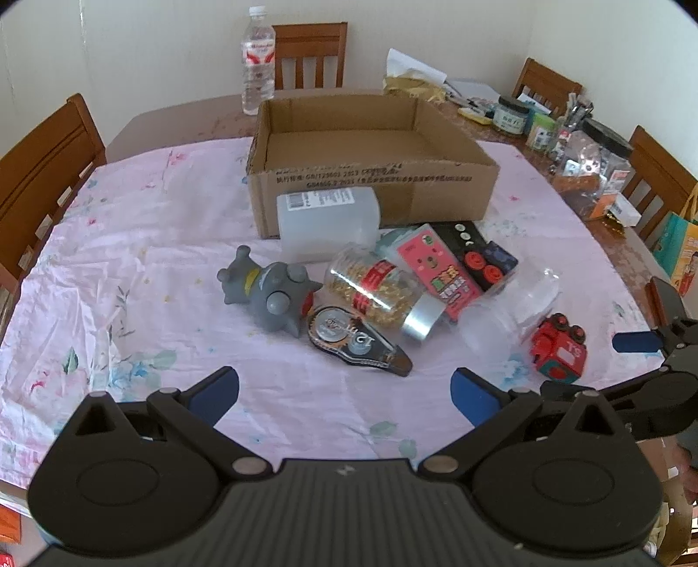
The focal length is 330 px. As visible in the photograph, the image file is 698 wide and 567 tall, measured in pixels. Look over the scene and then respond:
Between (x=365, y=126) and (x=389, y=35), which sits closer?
(x=365, y=126)

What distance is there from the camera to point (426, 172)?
0.285 metres

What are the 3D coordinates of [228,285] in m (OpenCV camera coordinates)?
(-0.091, -0.006, 0.241)

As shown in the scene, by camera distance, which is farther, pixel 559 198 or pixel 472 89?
pixel 472 89

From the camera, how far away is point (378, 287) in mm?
234

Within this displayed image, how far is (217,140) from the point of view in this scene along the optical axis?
450mm

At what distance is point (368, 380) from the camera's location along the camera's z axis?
9.07 inches

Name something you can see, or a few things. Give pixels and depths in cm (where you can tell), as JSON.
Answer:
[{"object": "empty cardboard box", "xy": [371, 175], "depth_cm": 27.8}, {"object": "correction-tape dispenser", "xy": [354, 340], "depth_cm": 23.9}, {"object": "pink card box", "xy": [436, 271], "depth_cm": 26.9}, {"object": "clear jar", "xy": [511, 314]}, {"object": "white plastic bottle", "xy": [327, 223], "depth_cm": 26.0}, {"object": "water bottle", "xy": [258, 61]}]

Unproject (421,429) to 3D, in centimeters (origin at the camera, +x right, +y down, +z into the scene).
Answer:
(5.3, 9.5, 20.8)

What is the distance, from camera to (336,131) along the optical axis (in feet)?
1.527

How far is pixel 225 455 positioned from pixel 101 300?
0.927 ft

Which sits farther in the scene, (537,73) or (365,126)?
(537,73)

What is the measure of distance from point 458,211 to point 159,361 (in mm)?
323

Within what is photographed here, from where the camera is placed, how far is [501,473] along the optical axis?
0.172 ft

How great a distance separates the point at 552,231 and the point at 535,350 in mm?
215

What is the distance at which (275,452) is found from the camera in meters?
0.193

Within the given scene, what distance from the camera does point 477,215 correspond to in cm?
34.0

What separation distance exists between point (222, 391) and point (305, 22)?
1.397 metres
